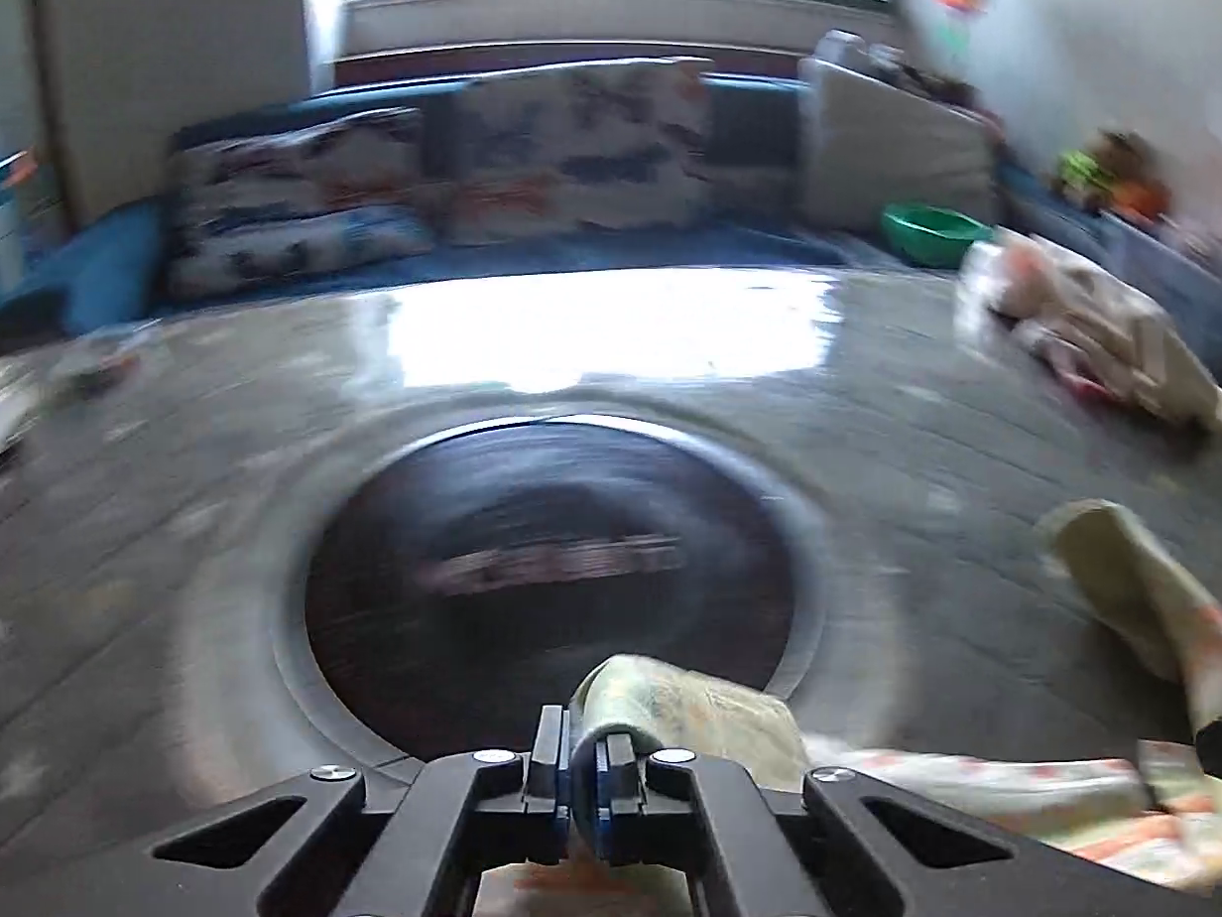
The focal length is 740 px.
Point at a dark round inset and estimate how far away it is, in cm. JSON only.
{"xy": [508, 557], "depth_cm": 32.8}
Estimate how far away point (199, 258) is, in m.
1.41
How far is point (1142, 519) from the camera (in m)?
0.34
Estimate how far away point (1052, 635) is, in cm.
28.0
